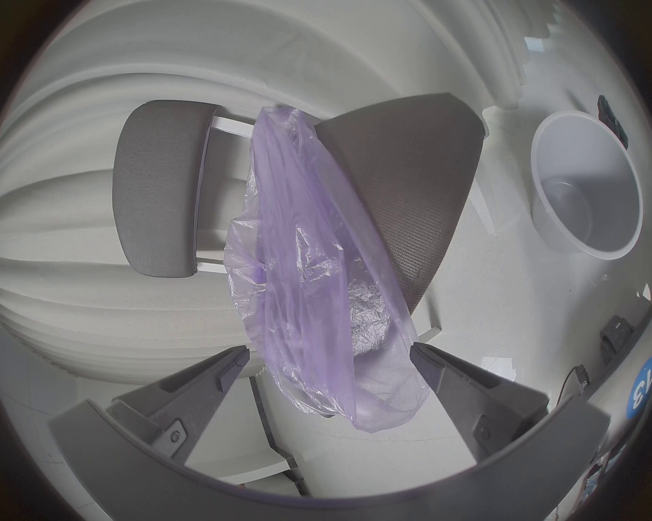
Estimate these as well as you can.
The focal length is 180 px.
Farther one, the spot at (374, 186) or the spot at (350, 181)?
The spot at (350, 181) is the more distant one.

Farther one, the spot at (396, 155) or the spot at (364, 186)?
The spot at (364, 186) is the more distant one.

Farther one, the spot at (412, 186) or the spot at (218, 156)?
The spot at (218, 156) is the more distant one.

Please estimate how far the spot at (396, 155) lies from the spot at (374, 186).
Somewhere around 30 millimeters.

